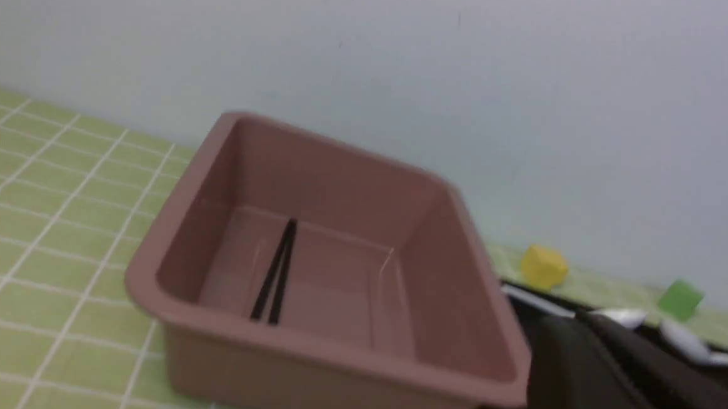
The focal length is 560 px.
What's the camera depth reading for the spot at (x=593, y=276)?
689 millimetres.
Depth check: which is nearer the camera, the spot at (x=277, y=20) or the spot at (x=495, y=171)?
The spot at (x=277, y=20).
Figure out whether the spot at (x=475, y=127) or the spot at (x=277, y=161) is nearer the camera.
The spot at (x=277, y=161).
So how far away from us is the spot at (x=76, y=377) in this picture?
302 millimetres.
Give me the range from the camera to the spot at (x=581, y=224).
673 millimetres.
